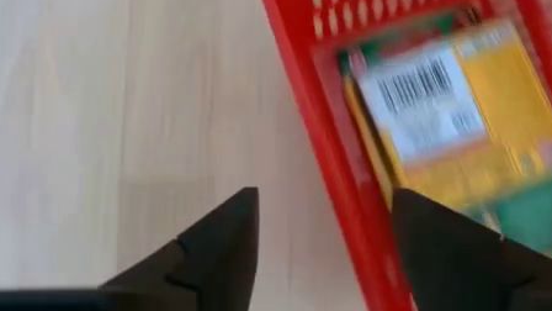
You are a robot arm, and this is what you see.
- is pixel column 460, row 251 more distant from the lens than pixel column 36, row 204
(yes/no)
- No
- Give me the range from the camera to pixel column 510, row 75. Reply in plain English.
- 161 millimeters or so.
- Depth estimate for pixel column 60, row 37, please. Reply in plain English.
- It's 200 millimeters away.
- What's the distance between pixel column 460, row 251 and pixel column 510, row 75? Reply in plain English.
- That's roughly 121 millimeters.
